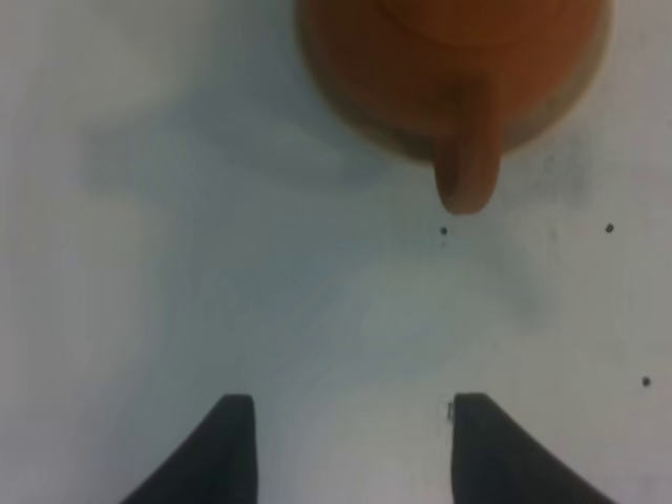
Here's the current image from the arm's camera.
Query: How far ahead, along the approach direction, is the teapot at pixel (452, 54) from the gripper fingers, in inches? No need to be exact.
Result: That'd be 3 in.
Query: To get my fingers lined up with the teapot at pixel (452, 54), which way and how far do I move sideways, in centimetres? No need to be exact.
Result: Should be 3 cm to the right.
